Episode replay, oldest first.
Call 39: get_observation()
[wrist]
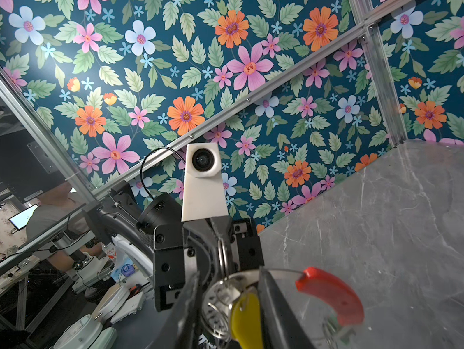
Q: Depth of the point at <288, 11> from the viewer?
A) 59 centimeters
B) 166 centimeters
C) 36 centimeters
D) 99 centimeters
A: A
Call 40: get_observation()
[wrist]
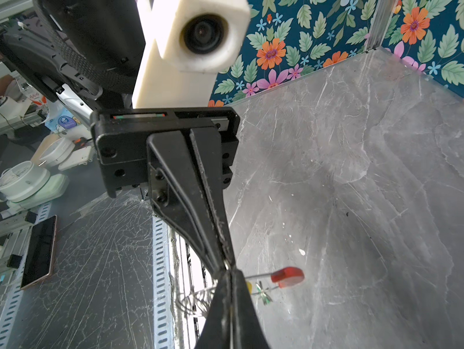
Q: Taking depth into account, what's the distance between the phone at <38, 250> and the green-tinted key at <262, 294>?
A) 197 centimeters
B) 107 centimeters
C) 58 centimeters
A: C
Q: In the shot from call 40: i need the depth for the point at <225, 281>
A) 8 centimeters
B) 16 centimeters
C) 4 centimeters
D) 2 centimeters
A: A
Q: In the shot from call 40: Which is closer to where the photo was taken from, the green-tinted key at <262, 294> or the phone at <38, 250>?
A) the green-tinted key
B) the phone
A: A
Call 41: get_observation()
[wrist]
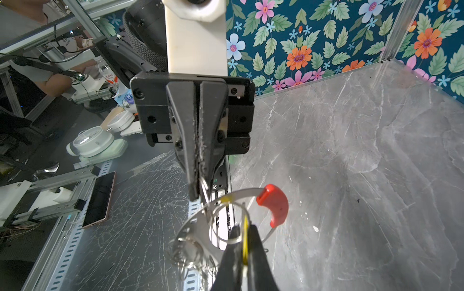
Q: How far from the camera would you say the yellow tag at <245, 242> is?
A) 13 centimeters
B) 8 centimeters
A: B
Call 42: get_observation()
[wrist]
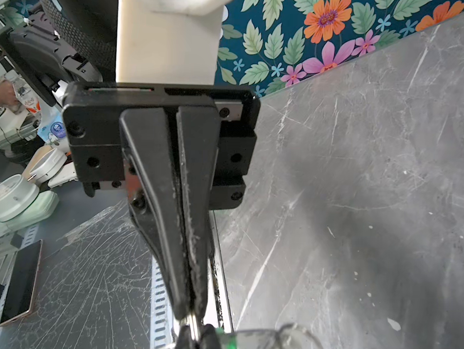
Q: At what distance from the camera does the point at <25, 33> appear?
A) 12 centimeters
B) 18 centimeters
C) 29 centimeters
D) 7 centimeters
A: C
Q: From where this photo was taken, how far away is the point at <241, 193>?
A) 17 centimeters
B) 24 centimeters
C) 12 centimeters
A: A
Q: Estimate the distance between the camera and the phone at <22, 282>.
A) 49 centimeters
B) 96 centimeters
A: A
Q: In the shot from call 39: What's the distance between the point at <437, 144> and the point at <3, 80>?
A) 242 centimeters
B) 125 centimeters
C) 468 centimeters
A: B
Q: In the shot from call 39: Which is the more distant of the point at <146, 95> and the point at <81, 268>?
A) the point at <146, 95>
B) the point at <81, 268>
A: B
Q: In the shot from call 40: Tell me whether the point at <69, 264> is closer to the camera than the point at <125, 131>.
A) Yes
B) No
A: B
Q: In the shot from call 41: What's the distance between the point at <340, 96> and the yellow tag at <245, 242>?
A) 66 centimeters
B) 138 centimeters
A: A
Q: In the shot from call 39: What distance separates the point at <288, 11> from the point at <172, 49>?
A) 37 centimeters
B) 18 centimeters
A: A
